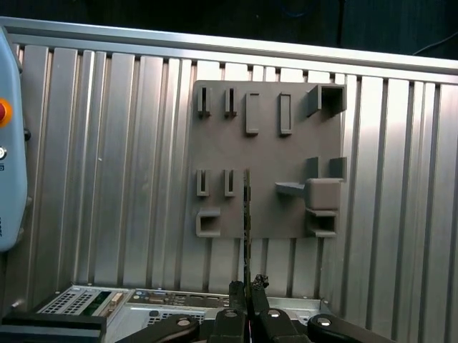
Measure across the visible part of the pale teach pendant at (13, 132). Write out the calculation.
True size: about 23.9 cm
Endpoints: (13, 53), (13, 246)
Size in the image = 246 - 53 = 193 px
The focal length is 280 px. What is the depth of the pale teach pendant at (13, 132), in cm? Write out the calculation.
Depth = focal length * true size / size in the image = 280 * 23.9 / 193 = 34.7 cm
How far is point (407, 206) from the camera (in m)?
0.408
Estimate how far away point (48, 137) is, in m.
0.386
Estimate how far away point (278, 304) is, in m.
0.389
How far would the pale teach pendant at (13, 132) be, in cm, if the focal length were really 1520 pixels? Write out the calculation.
Depth = focal length * true size / size in the image = 1520 * 23.9 / 193 = 188.2 cm
